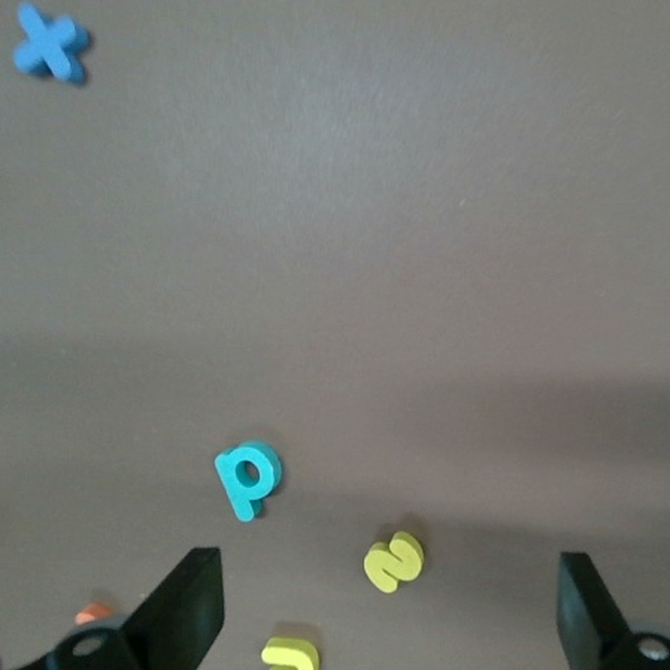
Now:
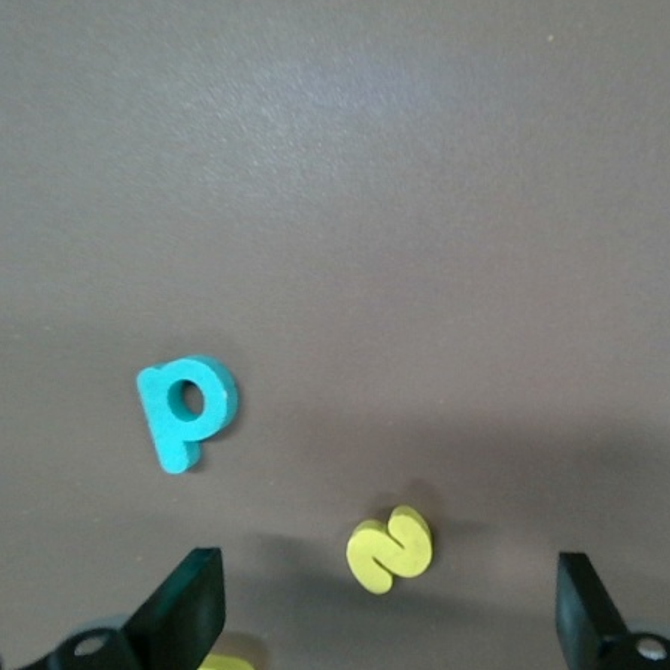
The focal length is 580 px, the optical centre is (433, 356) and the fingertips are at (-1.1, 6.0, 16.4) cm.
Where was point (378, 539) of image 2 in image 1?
[384, 556]
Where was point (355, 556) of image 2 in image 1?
[371, 569]
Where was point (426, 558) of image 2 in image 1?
[418, 567]
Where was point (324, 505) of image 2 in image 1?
[348, 534]
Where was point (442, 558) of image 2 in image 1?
[433, 565]
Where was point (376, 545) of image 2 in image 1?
[383, 560]
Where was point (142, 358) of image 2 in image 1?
[217, 446]
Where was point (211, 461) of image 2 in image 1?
[269, 511]
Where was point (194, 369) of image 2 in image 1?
[250, 453]
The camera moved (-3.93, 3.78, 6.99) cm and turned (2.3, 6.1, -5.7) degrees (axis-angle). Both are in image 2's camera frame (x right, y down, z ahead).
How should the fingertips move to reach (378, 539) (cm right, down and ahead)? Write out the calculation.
Match in image 1: (384, 556)
Lens distortion: small
With the camera's turn undone = (384, 556) rotated by (-2.3, -6.1, 5.7) degrees = (298, 577)
Disparity in x = 298 − 378 = -80 px
Pixels from centre = 298 − 433 = -135 px
Depth = (focal length × move right − pixels from centre × move ahead) / disparity = (580 × (-3.93) − (-135) × 6.99) / (-80) = (-2279.4 − (-943.65)) / (-80) = -1335.75 / (-80) = 16.7 cm
Right of the camera = (x − centre x) × depth / focal length = (378 − 433) × 16.7 / 580 = -1.6 cm
Down from the camera = (y − centre y) × depth / focal length = (539 − 356) × 16.7 / 580 = 5.3 cm
Offset = (right, down, depth) − fingertips = (-1.6, 5.3, 16.7) − (-1.1, 6.0, 16.4) = (-0.5, -0.7, 0.3) cm
Is that point where the fingertips would close? yes
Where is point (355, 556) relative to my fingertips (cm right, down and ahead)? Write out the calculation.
Match in image 1: (371, 569)
Lens distortion: small
With the camera's turn undone = (371, 569) rotated by (-2.3, -6.1, 5.7) degrees = (283, 590)
Disparity in x = 283 − 355 = -72 px
Pixels from centre = 283 − 433 = -150 px
Depth = (focal length × move right − pixels from centre × move ahead) / disparity = (580 × (-3.93) − (-150) × 6.99) / (-72) = (-2279.4 − (-1048.5)) / (-72) = -1230.9 / (-72) = 17.1 cm
Right of the camera = (x − centre x) × depth / focal length = (355 − 433) × 17.1 / 580 = -2.3 cm
Down from the camera = (y − centre y) × depth / focal length = (556 − 356) × 17.1 / 580 = 5.9 cm
Offset = (right, down, depth) − fingertips = (-2.3, 5.9, 17.1) − (-1.1, 6.0, 16.4) = (-1.2, -0.1, 0.7) cm
Is that point where the fingertips would close? maybe
